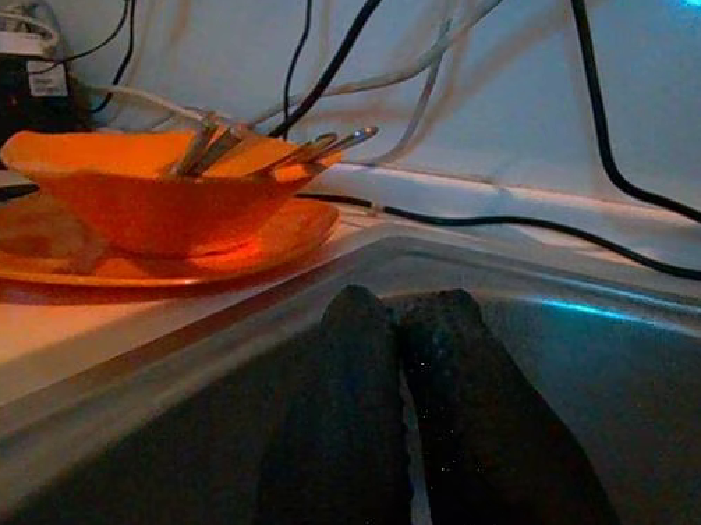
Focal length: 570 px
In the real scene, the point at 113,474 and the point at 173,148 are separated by 11.4 in, point to point.
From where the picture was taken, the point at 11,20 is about 26.1 in away.
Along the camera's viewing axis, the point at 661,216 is 14.5 in out.
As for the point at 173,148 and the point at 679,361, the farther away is the point at 173,148.
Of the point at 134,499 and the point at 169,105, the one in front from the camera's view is the point at 134,499.
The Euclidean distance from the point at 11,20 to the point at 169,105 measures 10.5 in.
